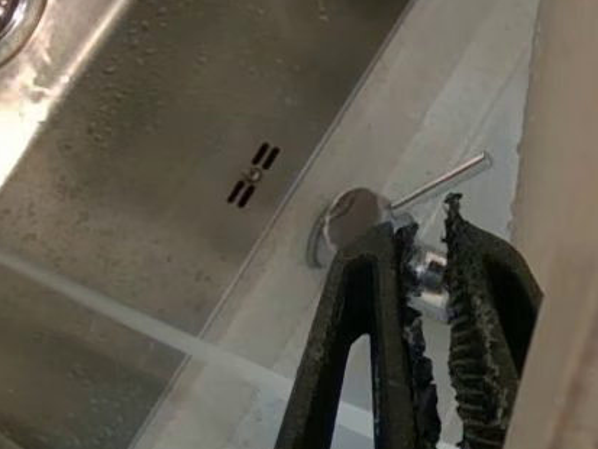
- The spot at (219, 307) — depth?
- About 638 mm
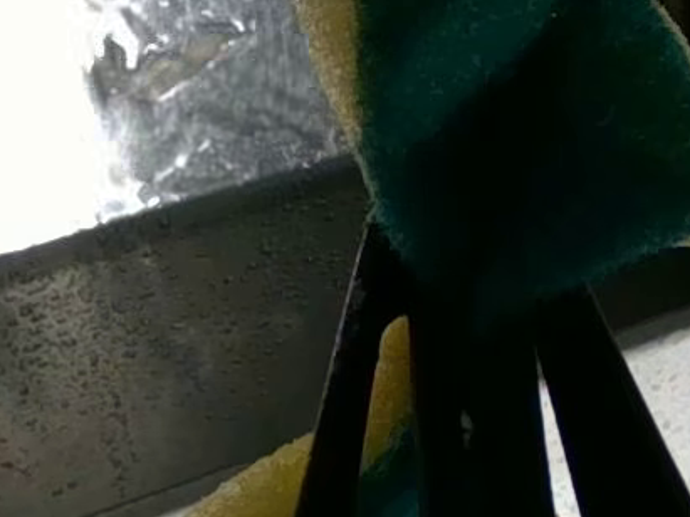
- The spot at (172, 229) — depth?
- About 547 mm
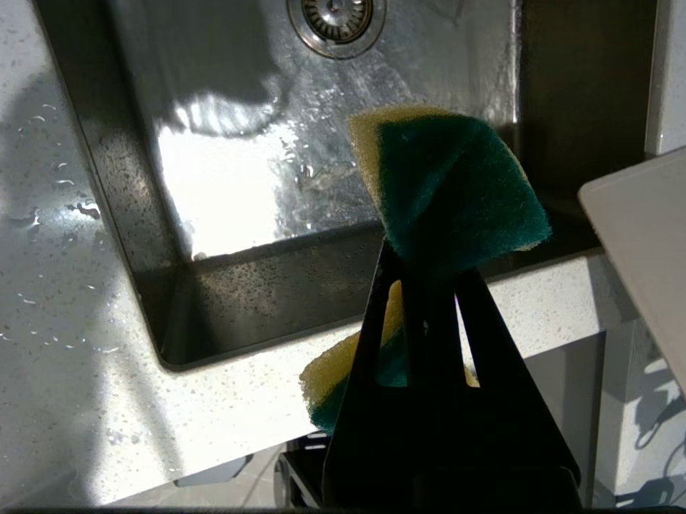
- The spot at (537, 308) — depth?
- About 465 mm
